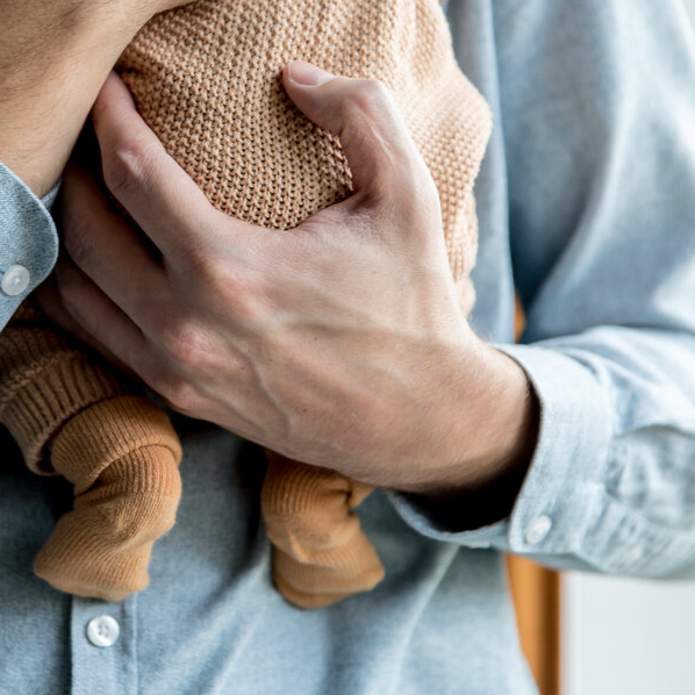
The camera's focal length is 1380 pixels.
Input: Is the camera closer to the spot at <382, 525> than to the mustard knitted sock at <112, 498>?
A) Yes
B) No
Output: B
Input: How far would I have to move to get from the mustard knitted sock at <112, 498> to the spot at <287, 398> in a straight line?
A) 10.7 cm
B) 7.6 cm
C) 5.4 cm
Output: B
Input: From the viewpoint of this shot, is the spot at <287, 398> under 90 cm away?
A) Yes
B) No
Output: A
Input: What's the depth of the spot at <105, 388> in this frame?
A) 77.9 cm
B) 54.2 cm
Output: B
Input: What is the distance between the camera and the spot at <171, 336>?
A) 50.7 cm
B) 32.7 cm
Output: A
